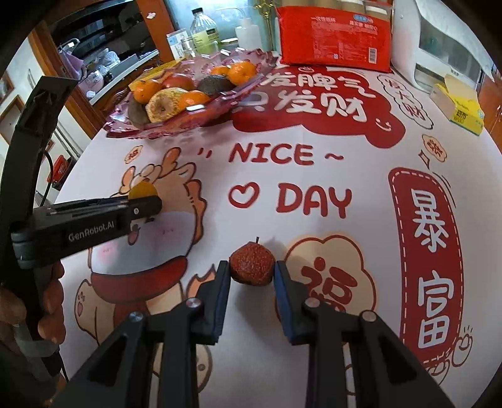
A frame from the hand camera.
Q1. width of the bumpy red fruit?
[a] 1.9 in
[b] 1.1 in
[c] 3.3 in
A1. b

Q2. From where the camera stands, is the bumpy red fruit or the dark avocado seen at [211, 85] closer?
[a] the bumpy red fruit
[b] the dark avocado
A2. a

